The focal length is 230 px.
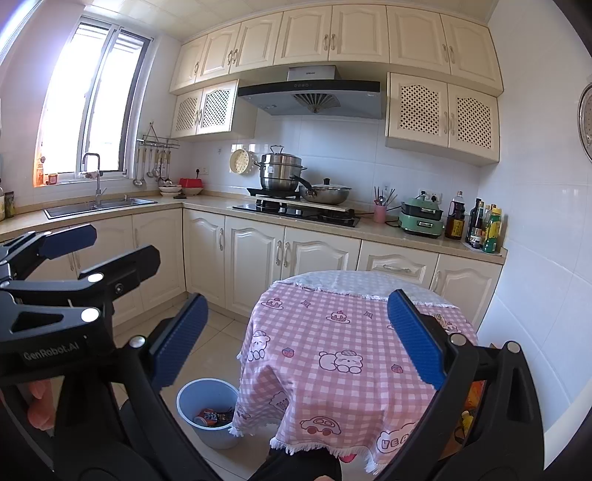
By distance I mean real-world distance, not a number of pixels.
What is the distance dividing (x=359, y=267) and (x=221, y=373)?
936 mm

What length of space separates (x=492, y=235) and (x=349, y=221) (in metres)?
0.843

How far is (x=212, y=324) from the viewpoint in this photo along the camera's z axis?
141.5 cm

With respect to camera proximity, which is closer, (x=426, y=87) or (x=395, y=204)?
(x=426, y=87)

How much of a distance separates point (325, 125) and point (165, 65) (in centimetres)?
164.6

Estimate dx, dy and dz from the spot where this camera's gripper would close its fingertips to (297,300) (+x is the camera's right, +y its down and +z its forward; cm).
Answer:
(-0.1, 14.8, 43.9)

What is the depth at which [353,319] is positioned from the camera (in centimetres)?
49.7

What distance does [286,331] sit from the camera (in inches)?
17.18

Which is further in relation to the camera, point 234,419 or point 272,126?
point 272,126

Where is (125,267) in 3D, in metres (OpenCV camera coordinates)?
(-0.084, 0.019, 0.087)

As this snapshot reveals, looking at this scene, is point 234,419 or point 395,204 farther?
point 395,204

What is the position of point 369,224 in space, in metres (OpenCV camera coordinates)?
(0.435, -0.027, 1.334)

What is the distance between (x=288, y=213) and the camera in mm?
1334

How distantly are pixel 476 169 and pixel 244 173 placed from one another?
190.1cm

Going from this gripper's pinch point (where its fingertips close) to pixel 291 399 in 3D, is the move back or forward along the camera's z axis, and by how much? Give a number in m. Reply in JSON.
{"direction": "forward", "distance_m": 0.180}

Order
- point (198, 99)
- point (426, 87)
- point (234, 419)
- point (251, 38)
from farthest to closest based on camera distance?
1. point (198, 99)
2. point (251, 38)
3. point (426, 87)
4. point (234, 419)

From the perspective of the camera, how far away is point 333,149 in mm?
1637

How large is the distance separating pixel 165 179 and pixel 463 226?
2429 millimetres

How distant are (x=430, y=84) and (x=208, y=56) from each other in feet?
5.661

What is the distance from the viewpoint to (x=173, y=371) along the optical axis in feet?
0.219

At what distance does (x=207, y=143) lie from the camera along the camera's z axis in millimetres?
2041

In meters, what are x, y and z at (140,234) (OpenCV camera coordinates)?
(-0.973, 0.039, 1.180)

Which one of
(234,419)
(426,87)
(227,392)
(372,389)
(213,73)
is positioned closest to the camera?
(372,389)

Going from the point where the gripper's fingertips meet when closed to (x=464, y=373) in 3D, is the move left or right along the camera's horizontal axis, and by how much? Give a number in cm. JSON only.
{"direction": "right", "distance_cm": 5.3}

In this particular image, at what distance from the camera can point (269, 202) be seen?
1.498m

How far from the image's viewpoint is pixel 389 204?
1.516 metres

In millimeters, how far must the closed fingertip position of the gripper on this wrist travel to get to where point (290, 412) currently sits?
316
